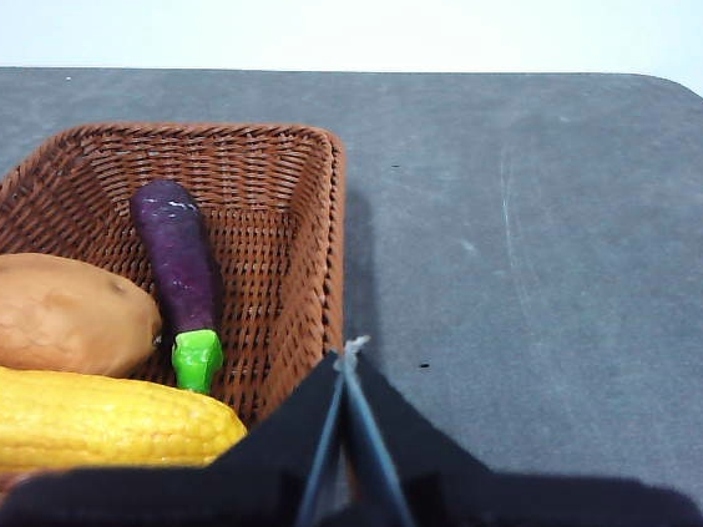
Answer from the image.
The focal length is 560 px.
Prompt: Work out how far the orange-brown potato at (43, 314) is from the camera's viewpoint. Give it in m. Number only.
Response: 0.224

Prompt: How far from the camera would you say the basket at (281, 181) is (m)? Number only.
Response: 0.397

Prompt: Check whether the distance from the camera to the surface at (413, 432) exceeds 0.04 m.
Response: Yes

Prompt: Which is closest to the camera between the purple eggplant at (178, 262) and the bumpy yellow vegetable at (80, 421)?
Response: bumpy yellow vegetable

Prompt: The surface at (541, 152) vs the surface at (166, 379): is the first one farther from the camera?
Response: Yes

